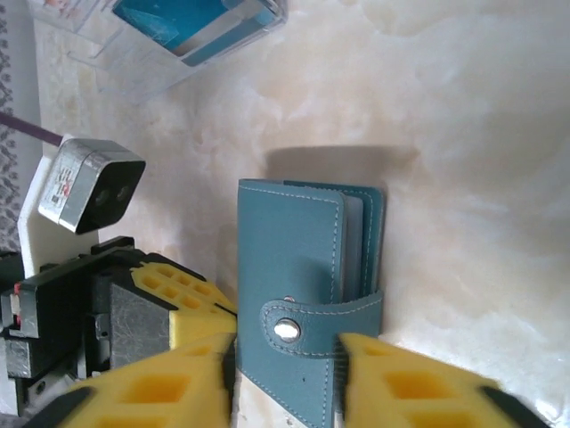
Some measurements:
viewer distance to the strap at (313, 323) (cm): 12.6
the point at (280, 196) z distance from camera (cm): 14.9
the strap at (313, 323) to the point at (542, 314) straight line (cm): 7.2
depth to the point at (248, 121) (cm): 20.2
